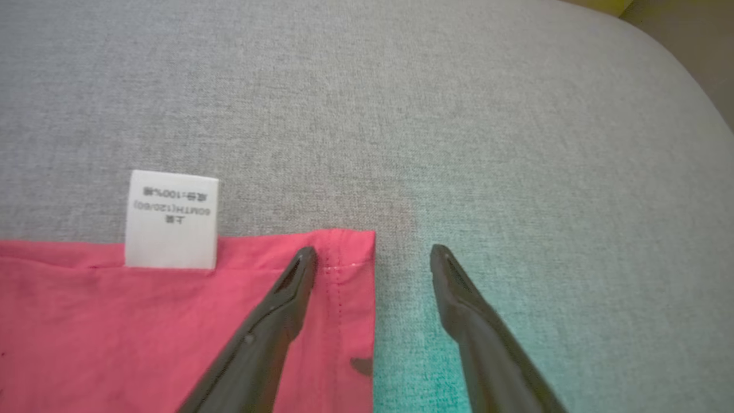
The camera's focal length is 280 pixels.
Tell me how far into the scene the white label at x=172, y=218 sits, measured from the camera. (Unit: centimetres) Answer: 9.3 cm
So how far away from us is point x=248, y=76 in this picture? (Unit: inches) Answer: 6.2 in
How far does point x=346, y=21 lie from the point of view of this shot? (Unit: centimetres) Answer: 20.0 cm
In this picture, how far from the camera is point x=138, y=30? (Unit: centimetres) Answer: 16.5 cm
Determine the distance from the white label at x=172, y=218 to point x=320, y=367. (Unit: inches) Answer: 2.7 in
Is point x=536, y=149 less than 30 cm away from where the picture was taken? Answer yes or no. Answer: yes
